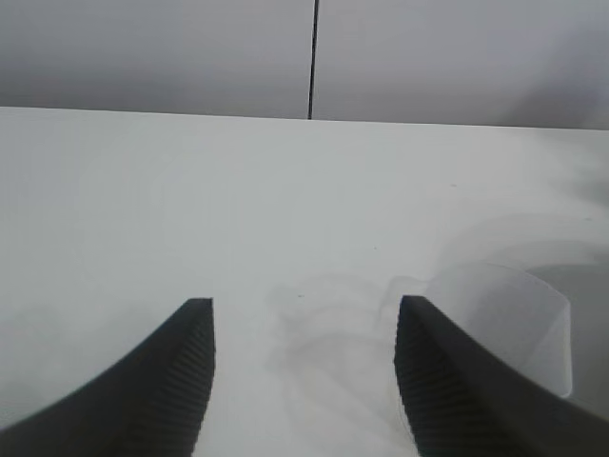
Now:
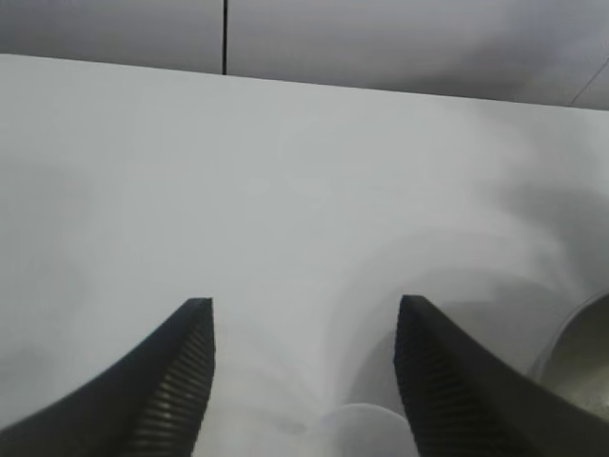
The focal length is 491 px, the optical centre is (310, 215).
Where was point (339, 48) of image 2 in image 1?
[408, 107]
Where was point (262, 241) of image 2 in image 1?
[364, 220]
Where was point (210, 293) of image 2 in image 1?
[323, 254]
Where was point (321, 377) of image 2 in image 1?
hidden
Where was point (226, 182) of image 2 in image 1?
[327, 183]
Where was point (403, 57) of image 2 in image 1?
[466, 112]
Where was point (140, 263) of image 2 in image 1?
[259, 234]
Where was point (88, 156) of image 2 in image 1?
[211, 170]
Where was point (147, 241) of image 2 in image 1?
[264, 220]
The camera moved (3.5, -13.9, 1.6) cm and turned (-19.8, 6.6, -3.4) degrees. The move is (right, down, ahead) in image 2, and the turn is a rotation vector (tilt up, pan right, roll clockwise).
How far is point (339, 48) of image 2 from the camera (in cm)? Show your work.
Same point in image 1: (408, 107)
Lens distortion: small
Corrected for the turn = (408, 107) rotated by (19.8, -6.6, 3.4) degrees = (372, -85)
Parallax in y = -85 − 48 = -133 px
Pixels from centre = -85 − 215 = -300 px
Depth = (focal length × move down − pixels from centre × move ahead) ÷ parallax = (491 × (-13.9) − (-300) × 1.6) ÷ (-133) = (-6824.9 − (-480)) ÷ (-133) = -6344.9 ÷ (-133) = 47.7 cm
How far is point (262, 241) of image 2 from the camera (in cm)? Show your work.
Same point in image 1: (364, 220)
Lens distortion: small
Corrected for the turn = (364, 220) rotated by (19.8, -6.6, 3.4) degrees = (313, 46)
Parallax in y = 46 − 241 = -195 px
Pixels from centre = 46 − 215 = -169 px
Depth = (focal length × move down − pixels from centre × move ahead) ÷ parallax = (491 × (-13.9) − (-169) × 1.6) ÷ (-195) = (-6824.9 − (-270.4)) ÷ (-195) = -6554.5 ÷ (-195) = 33.6 cm
